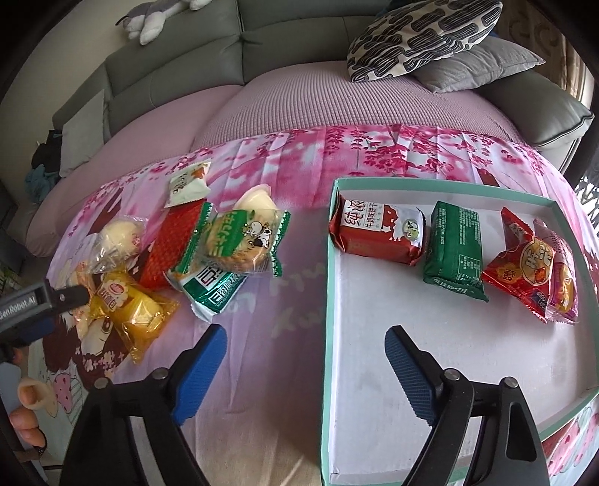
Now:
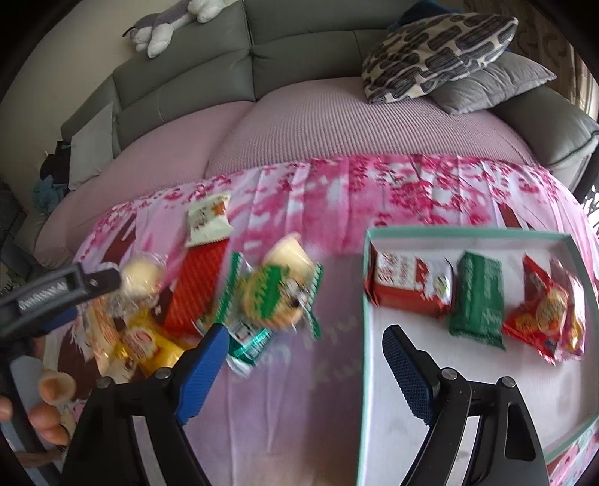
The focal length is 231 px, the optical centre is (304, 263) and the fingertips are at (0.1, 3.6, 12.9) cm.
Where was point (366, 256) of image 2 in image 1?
[332, 202]
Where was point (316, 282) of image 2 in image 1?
[281, 226]
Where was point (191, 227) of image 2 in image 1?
[171, 191]
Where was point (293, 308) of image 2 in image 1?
[256, 247]
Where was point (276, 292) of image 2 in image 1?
[241, 233]
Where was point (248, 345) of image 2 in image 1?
[212, 289]
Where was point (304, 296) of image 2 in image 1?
[267, 237]
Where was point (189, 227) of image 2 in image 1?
[169, 191]
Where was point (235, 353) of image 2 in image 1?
[200, 299]
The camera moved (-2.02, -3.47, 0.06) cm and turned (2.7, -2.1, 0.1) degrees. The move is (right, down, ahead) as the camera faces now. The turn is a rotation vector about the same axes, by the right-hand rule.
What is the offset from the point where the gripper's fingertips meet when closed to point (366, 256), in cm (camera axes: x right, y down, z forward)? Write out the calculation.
Same point in image 1: (332, 202)
Lens distortion: small
Without the rotation = (332, 202) rotated by (-2.7, 2.1, -0.1) degrees = (340, 213)
Shift in y = 213 - 256 = -43 px
Pixels from centre = 213 - 263 = -50 px
Depth = (focal length × move down - pixels from centre × move ahead) / shift = (231 × (-3.47) - (-50) × 0.06) / (-43) = (-801.57 - (-3)) / (-43) = -798.57 / (-43) = 18.6 cm
Right of the camera = (x - centre x) × depth / focal length = (366 - 304) × 18.6 / 231 = 5.0 cm
Down from the camera = (y - centre y) × depth / focal length = (256 - 263) × 18.6 / 231 = -0.6 cm
From the fingertips = (right, down, depth) - fingertips = (5.0, -0.6, 18.6) - (0.1, 3.6, 12.9) = (4.9, -4.2, 5.7) cm
Between the fingers? no
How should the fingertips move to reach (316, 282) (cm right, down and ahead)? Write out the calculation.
Same point in image 1: (281, 226)
Lens distortion: small
Without the rotation = (281, 226) rotated by (-2.7, 2.1, -0.1) degrees = (290, 237)
Shift in y = 237 - 282 = -45 px
Pixels from centre = 237 - 263 = -26 px
Depth = (focal length × move down - pixels from centre × move ahead) / shift = (231 × (-3.47) - (-26) × 0.06) / (-45) = (-801.57 - (-1.56)) / (-45) = -800.01 / (-45) = 17.8 cm
Right of the camera = (x - centre x) × depth / focal length = (316 - 304) × 17.8 / 231 = 0.9 cm
Down from the camera = (y - centre y) × depth / focal length = (282 - 263) × 17.8 / 231 = 1.5 cm
From the fingertips = (right, down, depth) - fingertips = (0.9, 1.5, 17.8) - (0.1, 3.6, 12.9) = (0.8, -2.1, 4.9) cm
Between the fingers? no
